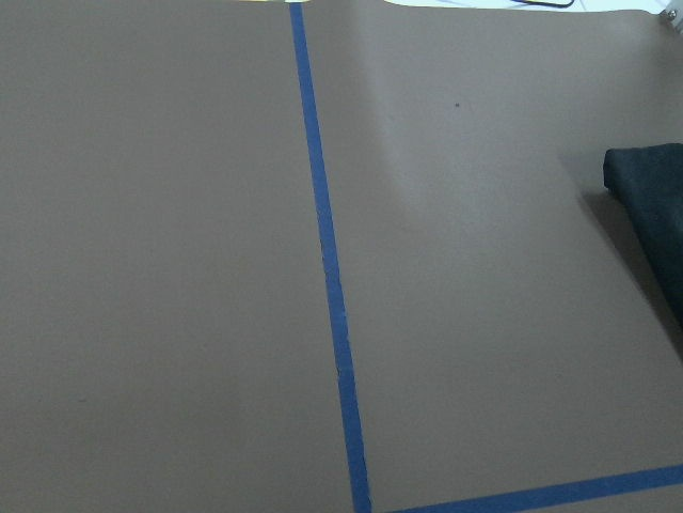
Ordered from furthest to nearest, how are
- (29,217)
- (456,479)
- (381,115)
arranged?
(381,115), (29,217), (456,479)

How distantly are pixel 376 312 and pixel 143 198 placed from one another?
169 mm

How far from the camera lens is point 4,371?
0.268 m

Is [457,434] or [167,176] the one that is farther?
[167,176]

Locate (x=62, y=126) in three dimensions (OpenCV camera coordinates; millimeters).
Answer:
(-193, -91, 341)

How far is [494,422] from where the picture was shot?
0.957 ft

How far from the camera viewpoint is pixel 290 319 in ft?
0.994

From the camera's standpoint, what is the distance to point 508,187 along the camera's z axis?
14.59 inches

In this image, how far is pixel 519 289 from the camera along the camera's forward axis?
0.334 m

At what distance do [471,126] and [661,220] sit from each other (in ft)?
0.520

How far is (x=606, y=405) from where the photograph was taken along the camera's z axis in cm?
30.6

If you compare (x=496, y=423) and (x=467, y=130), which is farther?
(x=467, y=130)

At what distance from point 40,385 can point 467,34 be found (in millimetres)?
421

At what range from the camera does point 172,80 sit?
0.372 meters

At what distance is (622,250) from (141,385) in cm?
33.4

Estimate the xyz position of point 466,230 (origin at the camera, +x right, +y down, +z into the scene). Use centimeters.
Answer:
(8.8, -2.0, 34.9)

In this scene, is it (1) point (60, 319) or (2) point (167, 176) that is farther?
(2) point (167, 176)

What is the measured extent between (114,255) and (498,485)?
26.3 centimetres

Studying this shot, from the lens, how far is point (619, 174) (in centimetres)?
38.6

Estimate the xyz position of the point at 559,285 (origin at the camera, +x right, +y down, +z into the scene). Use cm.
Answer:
(14.9, 1.8, 33.9)

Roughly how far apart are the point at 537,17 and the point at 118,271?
1.403 feet

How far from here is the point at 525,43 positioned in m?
0.446

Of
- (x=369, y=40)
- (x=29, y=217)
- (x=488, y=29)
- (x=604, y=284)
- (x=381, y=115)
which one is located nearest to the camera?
(x=29, y=217)
